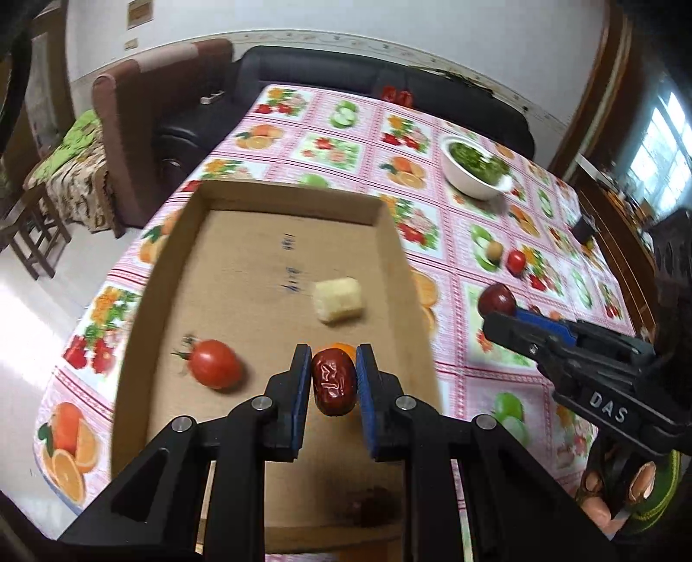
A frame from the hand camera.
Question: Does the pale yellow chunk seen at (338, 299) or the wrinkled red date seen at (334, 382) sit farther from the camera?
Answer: The pale yellow chunk is deeper.

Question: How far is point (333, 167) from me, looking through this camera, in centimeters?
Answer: The depth is 35.9 cm.

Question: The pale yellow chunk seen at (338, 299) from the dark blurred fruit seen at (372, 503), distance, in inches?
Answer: approx 6.0 in

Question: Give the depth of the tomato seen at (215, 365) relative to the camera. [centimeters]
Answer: Depth: 14.8 cm.

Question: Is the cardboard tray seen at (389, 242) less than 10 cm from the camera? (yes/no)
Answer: No

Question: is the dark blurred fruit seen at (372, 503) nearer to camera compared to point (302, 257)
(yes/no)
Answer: Yes

